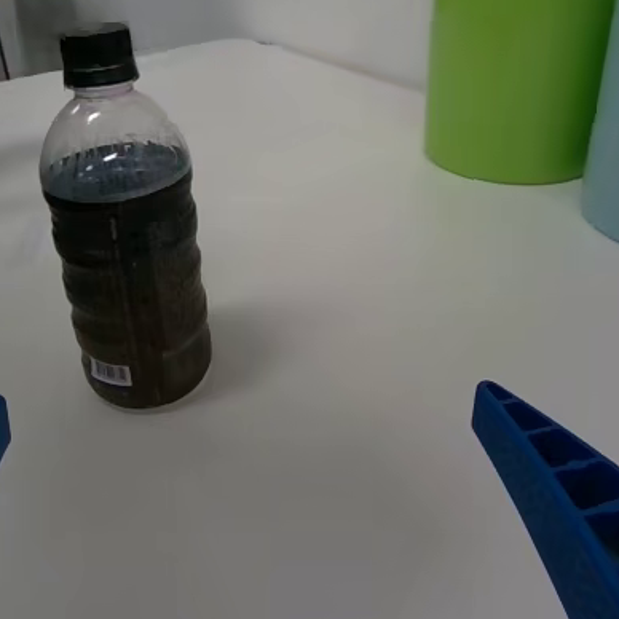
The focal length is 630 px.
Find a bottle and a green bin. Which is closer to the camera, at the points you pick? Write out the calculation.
Bottle: at (128, 227), depth: about 26.9 cm
Green bin: at (525, 32), depth: about 45.0 cm
Depths: 26.9 < 45.0
Closer to the camera: bottle
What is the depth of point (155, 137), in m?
0.270
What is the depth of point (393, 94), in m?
0.744
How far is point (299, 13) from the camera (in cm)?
90.4
